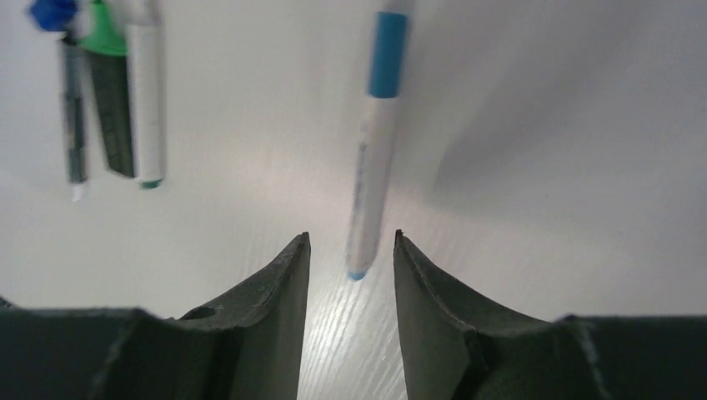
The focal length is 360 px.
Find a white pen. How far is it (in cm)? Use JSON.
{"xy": [391, 20], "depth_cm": 13.4}
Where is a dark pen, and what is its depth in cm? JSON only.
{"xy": [74, 139], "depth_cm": 22.9}
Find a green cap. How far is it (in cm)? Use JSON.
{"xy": [104, 43], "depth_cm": 18.0}
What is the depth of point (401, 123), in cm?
15.5
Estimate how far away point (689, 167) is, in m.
0.124
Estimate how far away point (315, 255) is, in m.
0.202
